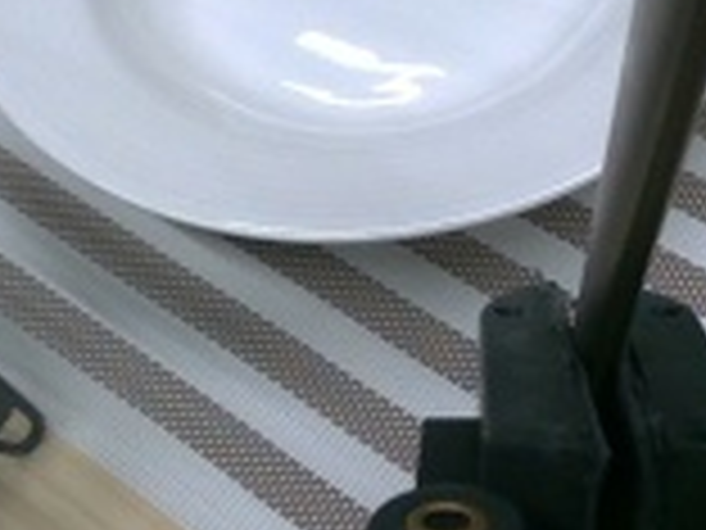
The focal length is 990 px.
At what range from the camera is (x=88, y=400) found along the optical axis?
0.770 feet

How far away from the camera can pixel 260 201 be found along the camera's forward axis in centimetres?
21.3

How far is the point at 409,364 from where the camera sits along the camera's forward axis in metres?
0.226

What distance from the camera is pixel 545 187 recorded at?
0.202 metres

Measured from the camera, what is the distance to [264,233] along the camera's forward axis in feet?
0.676

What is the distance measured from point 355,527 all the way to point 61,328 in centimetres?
8.8

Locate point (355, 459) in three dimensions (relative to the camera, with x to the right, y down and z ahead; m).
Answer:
(0.001, 0.043, 0.218)

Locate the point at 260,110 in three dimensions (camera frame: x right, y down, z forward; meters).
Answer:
(-0.022, -0.039, 0.255)

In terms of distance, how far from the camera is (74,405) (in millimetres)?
235

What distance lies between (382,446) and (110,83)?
107 mm

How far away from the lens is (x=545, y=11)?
0.855ft

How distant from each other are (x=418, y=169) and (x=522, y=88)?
0.140 feet

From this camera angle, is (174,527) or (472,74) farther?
(472,74)

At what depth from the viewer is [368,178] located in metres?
0.217

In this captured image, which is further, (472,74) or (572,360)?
(472,74)

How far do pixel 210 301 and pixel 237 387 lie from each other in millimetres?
24

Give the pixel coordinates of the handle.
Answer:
(690, 6)
